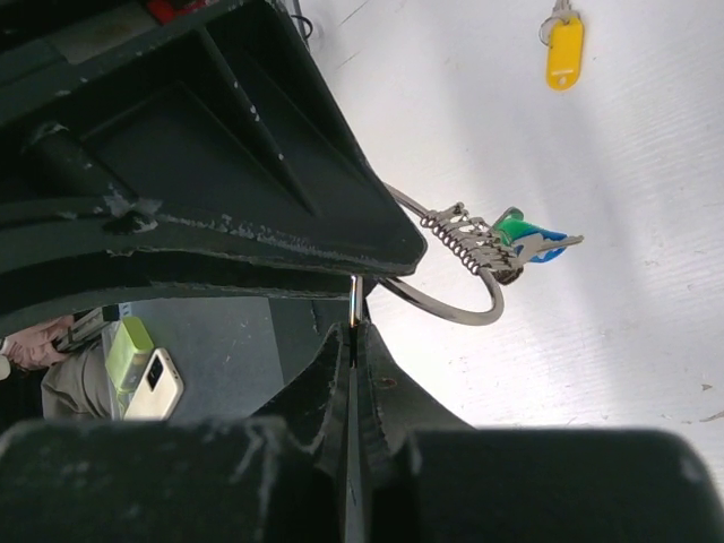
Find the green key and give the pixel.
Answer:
(513,224)

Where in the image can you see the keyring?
[470,318]

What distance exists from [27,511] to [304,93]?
0.371ft

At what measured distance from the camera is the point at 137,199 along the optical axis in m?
0.096

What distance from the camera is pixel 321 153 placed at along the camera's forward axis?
13.0 centimetres

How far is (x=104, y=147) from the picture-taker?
0.100 metres

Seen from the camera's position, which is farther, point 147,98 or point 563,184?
point 563,184

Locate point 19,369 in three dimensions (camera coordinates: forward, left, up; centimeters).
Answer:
(97.1, 69.1, -19.8)

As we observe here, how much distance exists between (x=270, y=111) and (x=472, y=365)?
11.79 inches

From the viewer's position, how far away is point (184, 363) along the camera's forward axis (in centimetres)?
65.9

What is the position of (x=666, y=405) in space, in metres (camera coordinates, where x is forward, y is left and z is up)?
(0.295, -0.185, -0.082)

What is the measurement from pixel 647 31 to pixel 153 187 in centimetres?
33.2

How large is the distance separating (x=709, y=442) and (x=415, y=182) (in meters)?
0.273

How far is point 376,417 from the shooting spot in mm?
77

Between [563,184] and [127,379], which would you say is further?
[127,379]

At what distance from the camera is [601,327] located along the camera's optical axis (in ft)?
1.050

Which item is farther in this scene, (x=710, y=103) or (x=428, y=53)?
(x=428, y=53)

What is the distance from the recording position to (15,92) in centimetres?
8.4

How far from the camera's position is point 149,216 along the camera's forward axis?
9.6cm

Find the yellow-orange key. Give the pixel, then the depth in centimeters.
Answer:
(563, 51), 33.6 centimeters
